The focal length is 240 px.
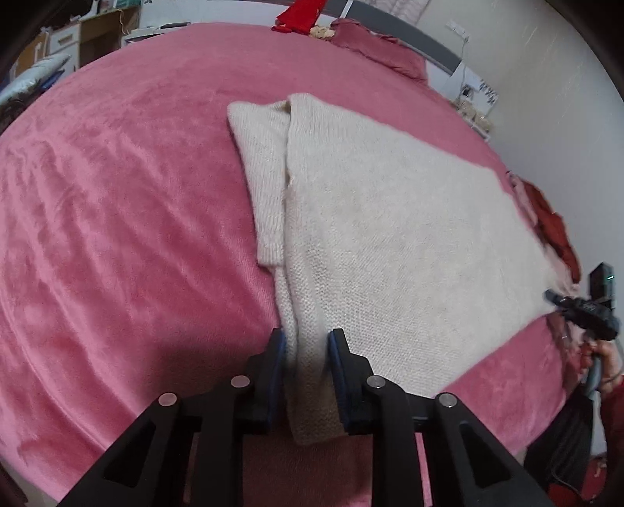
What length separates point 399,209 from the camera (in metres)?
0.169

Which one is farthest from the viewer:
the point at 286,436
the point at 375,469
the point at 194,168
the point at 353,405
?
the point at 194,168

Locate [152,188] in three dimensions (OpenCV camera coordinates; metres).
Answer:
(-0.097, -0.051, 0.121)

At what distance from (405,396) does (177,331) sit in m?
0.098

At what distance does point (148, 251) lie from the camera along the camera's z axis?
106 mm

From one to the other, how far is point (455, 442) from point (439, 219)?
184 mm

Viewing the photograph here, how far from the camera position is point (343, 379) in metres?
0.076

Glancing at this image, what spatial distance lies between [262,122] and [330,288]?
0.143m

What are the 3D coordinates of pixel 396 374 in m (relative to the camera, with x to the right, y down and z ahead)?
(0.048, 0.056, 0.114)

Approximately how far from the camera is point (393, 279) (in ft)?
0.450

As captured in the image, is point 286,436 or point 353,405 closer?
point 353,405

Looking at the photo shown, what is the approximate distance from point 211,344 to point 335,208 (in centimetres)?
10.5

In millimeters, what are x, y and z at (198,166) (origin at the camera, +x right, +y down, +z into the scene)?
(-72, -69, 137)

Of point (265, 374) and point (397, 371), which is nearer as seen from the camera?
point (265, 374)

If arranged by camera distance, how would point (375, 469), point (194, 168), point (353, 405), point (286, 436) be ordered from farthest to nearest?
point (194, 168)
point (286, 436)
point (353, 405)
point (375, 469)

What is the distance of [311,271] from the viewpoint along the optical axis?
0.392 feet

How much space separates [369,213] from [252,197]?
0.251 feet

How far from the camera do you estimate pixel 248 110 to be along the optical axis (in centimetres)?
16.7

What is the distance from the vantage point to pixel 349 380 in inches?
2.97

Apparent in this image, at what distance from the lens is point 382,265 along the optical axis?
139 millimetres

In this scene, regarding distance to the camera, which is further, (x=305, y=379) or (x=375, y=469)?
(x=305, y=379)

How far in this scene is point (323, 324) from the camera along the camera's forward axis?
0.110m

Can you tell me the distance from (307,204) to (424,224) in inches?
3.94
